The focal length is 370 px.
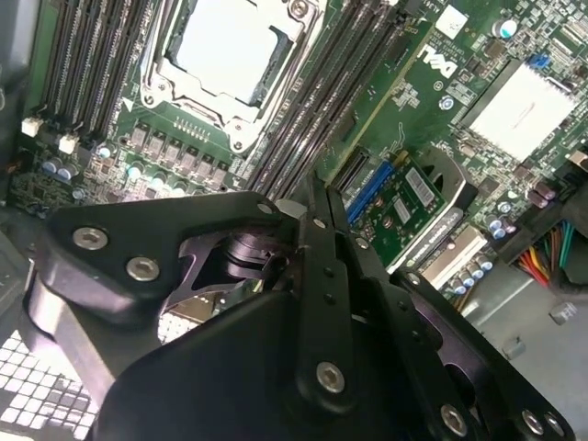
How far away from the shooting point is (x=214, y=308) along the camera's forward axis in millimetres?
267

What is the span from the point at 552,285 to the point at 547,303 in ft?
0.065

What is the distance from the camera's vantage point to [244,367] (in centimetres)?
6.8

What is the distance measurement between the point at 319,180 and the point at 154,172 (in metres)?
0.119

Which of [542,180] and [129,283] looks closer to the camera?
[129,283]

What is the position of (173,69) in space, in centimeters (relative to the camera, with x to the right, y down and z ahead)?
(-6.3, -7.9, 19.2)

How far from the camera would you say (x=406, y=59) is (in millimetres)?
175

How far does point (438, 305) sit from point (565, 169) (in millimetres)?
181

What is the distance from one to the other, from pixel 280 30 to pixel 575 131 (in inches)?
7.34

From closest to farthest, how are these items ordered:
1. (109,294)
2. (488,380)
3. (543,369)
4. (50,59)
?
(109,294)
(488,380)
(50,59)
(543,369)

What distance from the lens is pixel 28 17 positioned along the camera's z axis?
0.182m

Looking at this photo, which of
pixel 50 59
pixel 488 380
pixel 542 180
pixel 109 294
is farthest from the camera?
pixel 542 180

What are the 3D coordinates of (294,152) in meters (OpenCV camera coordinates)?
(0.001, -0.040, 0.223)

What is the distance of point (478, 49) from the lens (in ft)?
0.637

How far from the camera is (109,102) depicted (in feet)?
0.672

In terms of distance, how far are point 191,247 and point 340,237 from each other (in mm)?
59

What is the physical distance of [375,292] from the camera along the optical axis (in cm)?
10.1

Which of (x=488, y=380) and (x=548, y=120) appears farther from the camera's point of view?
(x=548, y=120)

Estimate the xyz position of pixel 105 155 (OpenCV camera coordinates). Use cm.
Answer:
(-11.2, -3.7, 21.6)

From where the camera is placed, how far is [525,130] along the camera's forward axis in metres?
0.205

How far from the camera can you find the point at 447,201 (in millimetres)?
166

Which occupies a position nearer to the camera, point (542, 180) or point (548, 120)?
point (548, 120)

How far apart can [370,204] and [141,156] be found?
14.5 cm
